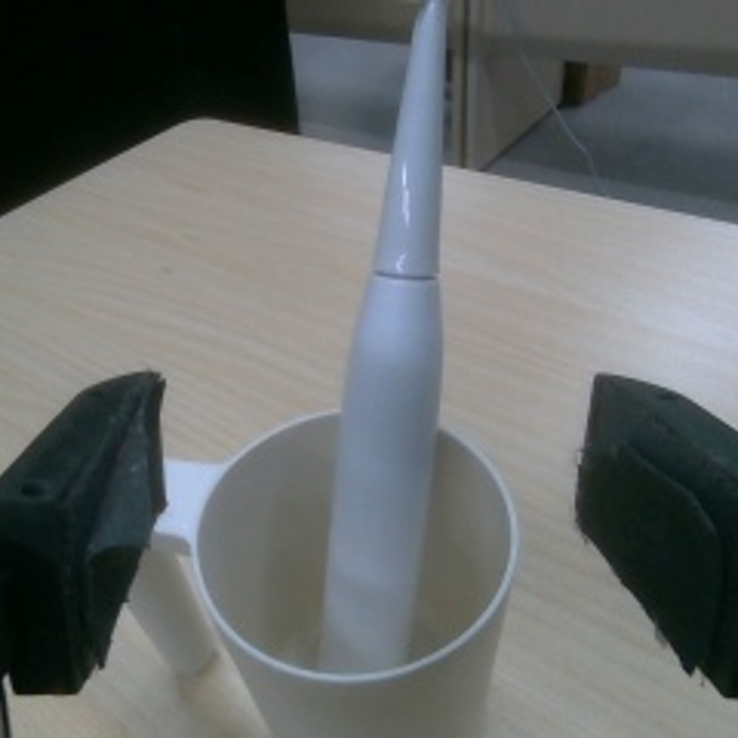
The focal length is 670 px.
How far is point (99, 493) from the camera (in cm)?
7.5
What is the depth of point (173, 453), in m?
0.313
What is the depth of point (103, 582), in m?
0.076
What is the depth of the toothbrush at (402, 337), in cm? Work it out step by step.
True span ~ 2.0 cm
Edge pixels: (355, 333), (440, 341)
Apparent span = sqrt((440 - 355)**2 + (341 - 333)**2) = 85 px
Distance = focal length * true span / apparent span = 670 * 2.0 / 85 = 15.8 cm
